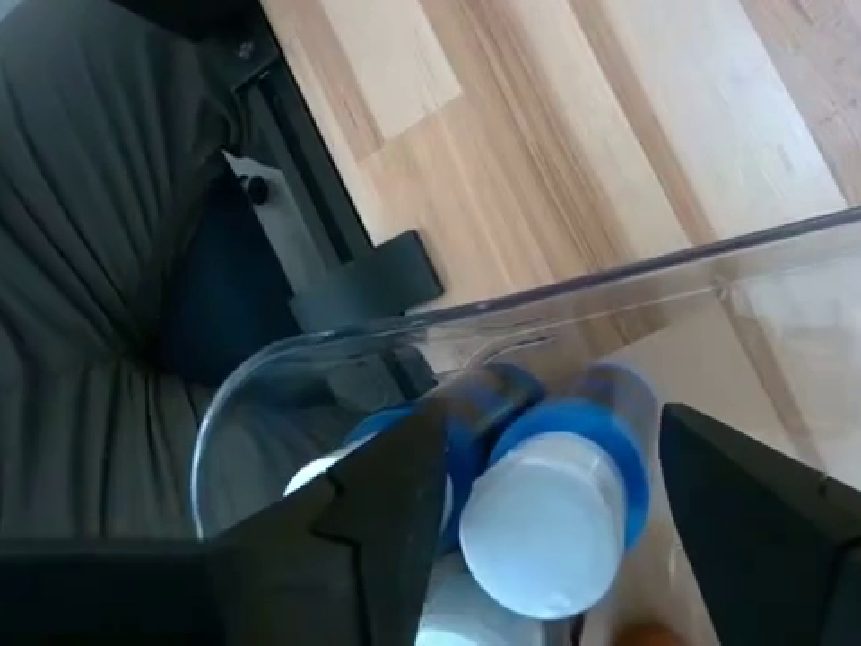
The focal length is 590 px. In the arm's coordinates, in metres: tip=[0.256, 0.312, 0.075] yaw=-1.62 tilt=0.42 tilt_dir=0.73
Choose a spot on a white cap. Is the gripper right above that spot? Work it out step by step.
White cap: pixel (544, 512)
Spot straight below the gripper: (556, 423)
Error right in the picture ≈ 0.002 m
Error up in the picture ≈ -0.010 m
Picture right, in the arm's axes = (cos(yaw), sin(yaw)) = (cos(-1.62), sin(-1.62)) = (-0.049, -0.999)
Picture up, in the arm's axes = (-sin(yaw), cos(yaw)) = (0.999, -0.049)
Move = error right * picture right + error up * picture up = 0.002 * (-0.049, -0.999) + (-0.010) * (0.999, -0.049) = (-0.010, -0.002) m
Target = tip + move = (0.256, 0.312) + (-0.010, -0.002) = (0.246, 0.310) m
Length of the move = sqrt((-0.010)^2 + (-0.002)^2) = 0.010 m
Lined up (within 0.02 m)? 0.010 < 0.02, so yes
